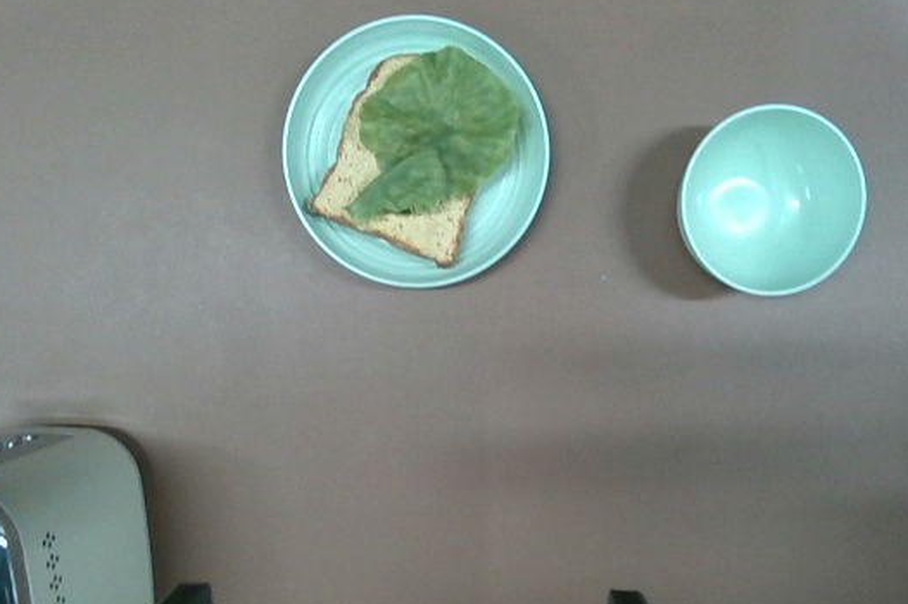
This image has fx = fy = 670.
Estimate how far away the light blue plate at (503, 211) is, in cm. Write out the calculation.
Real size ~ 20.0 cm
Opposite edges: (416, 16), (416, 287)
Size in pixels = 287 - 16 = 271 px
Depth = focal length * real size / size in pixels = 670 * 20.0 / 271 = 49.4 cm
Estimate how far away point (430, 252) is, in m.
0.505
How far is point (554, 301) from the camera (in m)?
0.534
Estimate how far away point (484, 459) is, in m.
0.544
